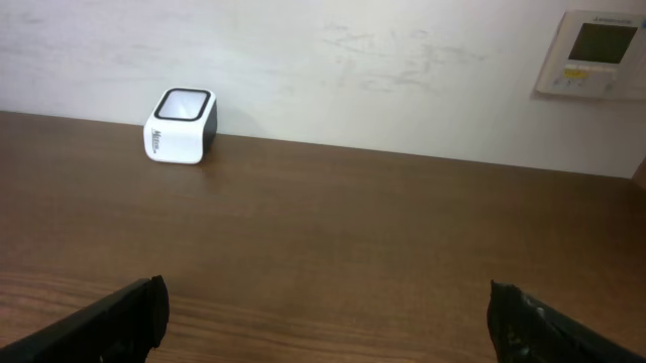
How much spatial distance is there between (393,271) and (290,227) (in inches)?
5.19

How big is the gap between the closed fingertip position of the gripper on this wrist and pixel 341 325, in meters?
0.213

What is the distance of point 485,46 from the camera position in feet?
1.771

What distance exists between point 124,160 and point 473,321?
0.523 meters

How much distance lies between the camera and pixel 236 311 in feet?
0.948

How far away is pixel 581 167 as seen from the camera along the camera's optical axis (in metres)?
0.630

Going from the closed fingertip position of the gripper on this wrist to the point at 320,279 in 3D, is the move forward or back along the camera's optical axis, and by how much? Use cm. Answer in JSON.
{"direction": "forward", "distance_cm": 23.7}

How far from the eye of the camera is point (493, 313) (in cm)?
9.3

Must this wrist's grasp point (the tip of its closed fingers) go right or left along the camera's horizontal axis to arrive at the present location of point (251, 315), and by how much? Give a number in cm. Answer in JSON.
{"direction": "left", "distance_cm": 6.0}

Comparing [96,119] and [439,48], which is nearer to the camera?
[439,48]

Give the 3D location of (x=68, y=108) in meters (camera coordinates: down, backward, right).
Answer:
(-0.142, -0.639, -0.497)

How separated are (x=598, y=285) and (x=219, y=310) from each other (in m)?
0.404

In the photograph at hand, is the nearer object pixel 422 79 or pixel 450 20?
pixel 450 20

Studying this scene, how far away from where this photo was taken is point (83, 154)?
52.0 centimetres

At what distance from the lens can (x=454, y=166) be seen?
23.77 inches

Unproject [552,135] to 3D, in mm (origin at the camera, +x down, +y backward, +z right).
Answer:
(-83, -603, 432)

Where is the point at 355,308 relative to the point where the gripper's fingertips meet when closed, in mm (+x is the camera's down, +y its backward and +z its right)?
(84, -209, 33)

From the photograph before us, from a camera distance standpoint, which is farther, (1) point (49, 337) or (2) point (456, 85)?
(2) point (456, 85)

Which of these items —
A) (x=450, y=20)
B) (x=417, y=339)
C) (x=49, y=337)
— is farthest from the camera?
(x=450, y=20)

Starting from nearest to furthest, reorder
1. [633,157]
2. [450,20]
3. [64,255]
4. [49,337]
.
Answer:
[49,337], [64,255], [450,20], [633,157]

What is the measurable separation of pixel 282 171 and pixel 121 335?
451 mm

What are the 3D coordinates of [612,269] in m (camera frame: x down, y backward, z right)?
(0.107, -0.388, 0.349)

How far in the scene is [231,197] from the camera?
44.9cm

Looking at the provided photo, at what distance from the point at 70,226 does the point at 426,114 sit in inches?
22.04

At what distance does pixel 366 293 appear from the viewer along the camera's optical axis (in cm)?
31.9

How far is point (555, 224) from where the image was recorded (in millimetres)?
467

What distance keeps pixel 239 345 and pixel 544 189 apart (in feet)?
1.822
